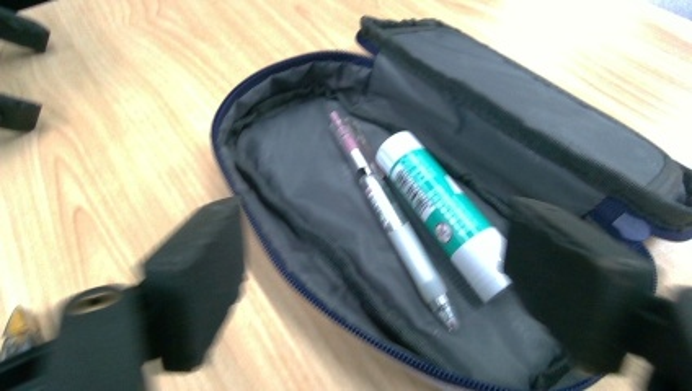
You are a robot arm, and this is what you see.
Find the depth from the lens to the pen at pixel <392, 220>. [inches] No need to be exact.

roughly 7 inches

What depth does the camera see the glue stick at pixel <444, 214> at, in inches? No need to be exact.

roughly 7 inches

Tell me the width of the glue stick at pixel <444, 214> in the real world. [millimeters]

roughly 24 millimeters

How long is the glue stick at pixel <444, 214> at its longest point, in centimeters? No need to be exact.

roughly 9 centimeters

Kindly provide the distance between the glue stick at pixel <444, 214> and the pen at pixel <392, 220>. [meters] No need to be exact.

roughly 0.03 meters

